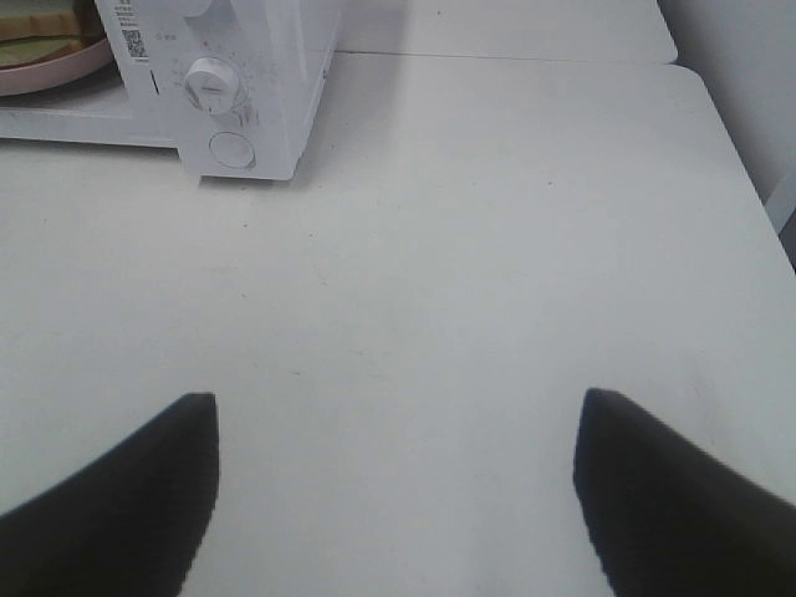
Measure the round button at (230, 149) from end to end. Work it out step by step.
Physical span: about 3.6 cm
Endpoints: (211, 143), (254, 157)
Apparent span = sqrt((254 - 211)^2 + (157 - 143)^2) = 45 px
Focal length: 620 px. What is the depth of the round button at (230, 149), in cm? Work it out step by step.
Distance = focal length * physical span / apparent span = 620 * 3.6 / 45 = 49.6 cm
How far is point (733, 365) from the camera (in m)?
0.422
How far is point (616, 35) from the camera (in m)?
0.733
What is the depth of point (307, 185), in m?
0.548
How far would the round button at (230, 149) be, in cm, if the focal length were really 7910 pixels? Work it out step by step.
Distance = focal length * physical span / apparent span = 7910 * 3.6 / 45 = 632.8 cm
